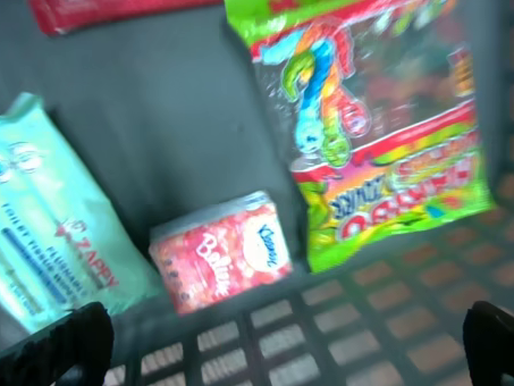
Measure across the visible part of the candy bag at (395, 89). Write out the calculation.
True size ≈ 12.2 cm
Edge pixels: (276, 130), (470, 65)
Size in the image = √((470 - 276)² + (130 - 65)²) = 205 px
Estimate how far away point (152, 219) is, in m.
0.216
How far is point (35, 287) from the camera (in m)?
0.189
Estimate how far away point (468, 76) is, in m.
0.217
